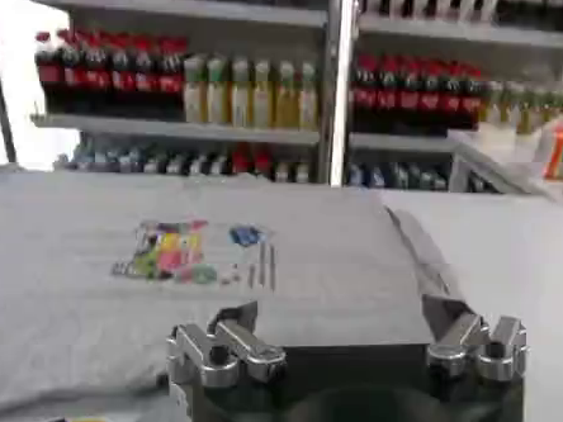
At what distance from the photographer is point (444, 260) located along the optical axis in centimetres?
43.7

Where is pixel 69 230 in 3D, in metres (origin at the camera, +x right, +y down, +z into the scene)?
(-0.225, 0.021, 0.478)

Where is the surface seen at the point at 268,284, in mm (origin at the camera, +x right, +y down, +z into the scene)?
(-11, 67, 385)

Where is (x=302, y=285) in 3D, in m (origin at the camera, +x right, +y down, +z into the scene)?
(0.020, 0.069, 0.386)

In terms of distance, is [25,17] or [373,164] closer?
[373,164]

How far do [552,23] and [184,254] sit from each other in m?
1.444

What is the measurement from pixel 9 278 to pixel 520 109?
1445 mm

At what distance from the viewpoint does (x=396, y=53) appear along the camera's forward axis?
153.8 centimetres

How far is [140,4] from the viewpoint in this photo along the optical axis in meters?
1.285

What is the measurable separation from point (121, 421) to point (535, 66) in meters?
1.882

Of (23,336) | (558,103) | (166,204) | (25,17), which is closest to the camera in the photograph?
(23,336)

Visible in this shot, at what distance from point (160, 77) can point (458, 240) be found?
113.5cm

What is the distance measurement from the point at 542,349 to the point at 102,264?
390 mm

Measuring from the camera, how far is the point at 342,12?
1.114 m

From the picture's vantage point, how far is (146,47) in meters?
1.358

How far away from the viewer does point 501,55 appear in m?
1.574

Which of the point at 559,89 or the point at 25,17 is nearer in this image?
the point at 559,89

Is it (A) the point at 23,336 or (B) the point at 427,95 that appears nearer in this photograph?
(A) the point at 23,336

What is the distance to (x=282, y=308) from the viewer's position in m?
0.351

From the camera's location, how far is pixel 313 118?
135.9 centimetres

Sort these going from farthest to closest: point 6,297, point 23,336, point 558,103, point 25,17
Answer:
point 25,17 > point 558,103 > point 6,297 > point 23,336

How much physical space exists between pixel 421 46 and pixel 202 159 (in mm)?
920

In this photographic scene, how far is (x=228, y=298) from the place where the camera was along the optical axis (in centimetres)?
36.4
